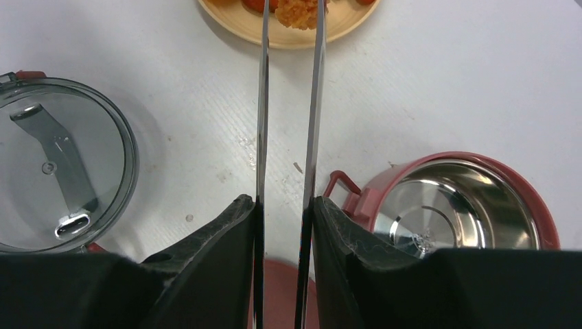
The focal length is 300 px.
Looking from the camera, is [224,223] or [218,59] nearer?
[224,223]

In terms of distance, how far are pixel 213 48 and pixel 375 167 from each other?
19.9 centimetres

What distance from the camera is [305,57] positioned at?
0.299 metres

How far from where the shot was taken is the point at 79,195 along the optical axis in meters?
0.267

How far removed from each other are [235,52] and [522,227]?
29.7 cm

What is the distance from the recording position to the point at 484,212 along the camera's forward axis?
26.1cm

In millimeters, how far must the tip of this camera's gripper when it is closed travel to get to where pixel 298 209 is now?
132

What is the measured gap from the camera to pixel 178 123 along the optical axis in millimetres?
284

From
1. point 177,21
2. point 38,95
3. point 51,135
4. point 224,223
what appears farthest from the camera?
point 177,21

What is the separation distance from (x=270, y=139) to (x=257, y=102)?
39 mm

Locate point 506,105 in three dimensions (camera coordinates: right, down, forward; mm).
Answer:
(224, -60, 302)

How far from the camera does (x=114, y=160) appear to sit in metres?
0.272

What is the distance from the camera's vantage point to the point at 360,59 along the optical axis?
11.87 inches

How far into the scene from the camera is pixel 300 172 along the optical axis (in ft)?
0.928

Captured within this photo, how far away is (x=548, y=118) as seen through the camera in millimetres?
302

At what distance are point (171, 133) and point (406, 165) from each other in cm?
21.0

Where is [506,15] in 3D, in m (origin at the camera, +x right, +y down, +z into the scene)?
(0.234, -0.160, 0.316)

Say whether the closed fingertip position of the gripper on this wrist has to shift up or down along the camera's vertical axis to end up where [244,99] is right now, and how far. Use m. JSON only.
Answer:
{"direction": "up", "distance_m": 0.081}

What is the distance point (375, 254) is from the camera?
0.247ft

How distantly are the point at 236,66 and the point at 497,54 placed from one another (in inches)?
10.71

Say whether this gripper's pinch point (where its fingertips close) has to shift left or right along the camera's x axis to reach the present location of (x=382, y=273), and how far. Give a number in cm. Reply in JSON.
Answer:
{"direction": "right", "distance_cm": 1.7}

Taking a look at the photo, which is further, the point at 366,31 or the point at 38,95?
the point at 366,31

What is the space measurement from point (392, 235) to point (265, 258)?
0.394ft

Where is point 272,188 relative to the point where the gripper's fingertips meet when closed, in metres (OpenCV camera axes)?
(-0.013, 0.004, 0.130)

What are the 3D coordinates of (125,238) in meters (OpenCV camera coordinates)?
(-0.147, 0.068, 0.267)

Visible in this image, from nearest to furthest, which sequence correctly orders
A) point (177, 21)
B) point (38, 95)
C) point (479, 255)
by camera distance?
point (479, 255)
point (38, 95)
point (177, 21)
